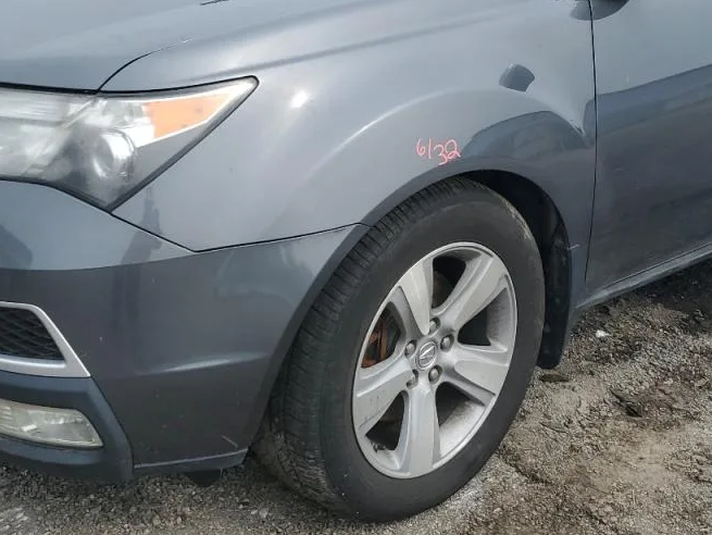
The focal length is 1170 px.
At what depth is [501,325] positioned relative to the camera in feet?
9.09

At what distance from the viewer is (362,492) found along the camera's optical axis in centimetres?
256

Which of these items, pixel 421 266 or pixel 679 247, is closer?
pixel 421 266

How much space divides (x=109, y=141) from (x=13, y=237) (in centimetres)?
24

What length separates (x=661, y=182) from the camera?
3032 mm

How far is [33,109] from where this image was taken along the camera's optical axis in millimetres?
2138

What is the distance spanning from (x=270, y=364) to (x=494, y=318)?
695 mm

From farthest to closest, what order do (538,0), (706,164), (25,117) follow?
(706,164)
(538,0)
(25,117)

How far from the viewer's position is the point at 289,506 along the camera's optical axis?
2.76 meters

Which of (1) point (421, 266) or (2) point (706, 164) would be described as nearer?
(1) point (421, 266)

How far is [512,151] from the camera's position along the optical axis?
8.40ft

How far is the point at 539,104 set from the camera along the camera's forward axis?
2.61 m

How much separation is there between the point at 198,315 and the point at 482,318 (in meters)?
0.84

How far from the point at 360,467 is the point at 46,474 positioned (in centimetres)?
65

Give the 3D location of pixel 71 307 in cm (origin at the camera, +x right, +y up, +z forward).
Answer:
(-51, -7, 210)

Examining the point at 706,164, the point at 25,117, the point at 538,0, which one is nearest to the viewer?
the point at 25,117

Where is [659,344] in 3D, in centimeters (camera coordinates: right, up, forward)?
(99, -25, 382)

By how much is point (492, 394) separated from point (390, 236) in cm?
61

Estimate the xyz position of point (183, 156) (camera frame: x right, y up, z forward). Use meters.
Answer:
(-0.31, 0.20, 2.12)

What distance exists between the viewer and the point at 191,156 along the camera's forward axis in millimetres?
2121

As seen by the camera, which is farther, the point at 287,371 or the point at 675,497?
the point at 675,497

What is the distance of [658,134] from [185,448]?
1.44 meters

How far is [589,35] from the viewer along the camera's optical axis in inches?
108
